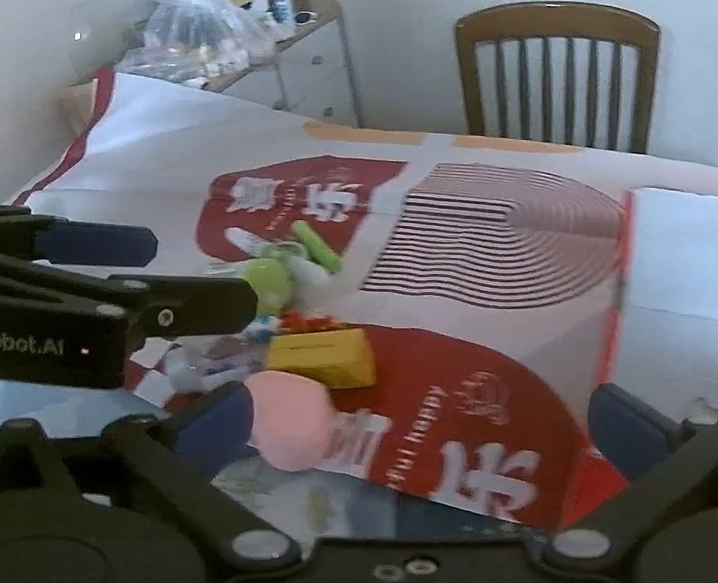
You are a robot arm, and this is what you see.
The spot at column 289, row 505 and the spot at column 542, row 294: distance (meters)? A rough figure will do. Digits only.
0.25

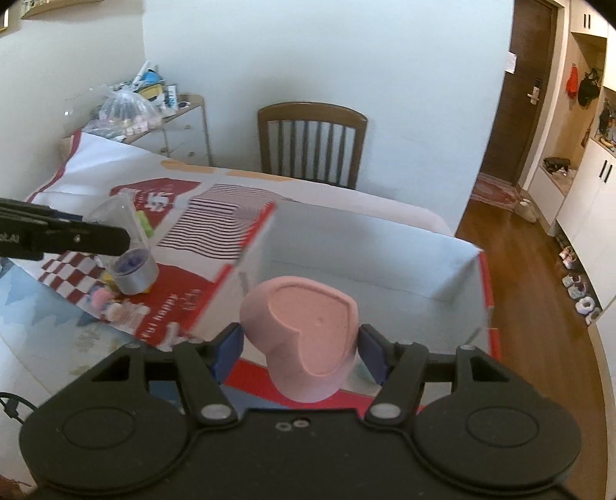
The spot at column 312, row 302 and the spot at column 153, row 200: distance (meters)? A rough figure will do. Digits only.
0.54

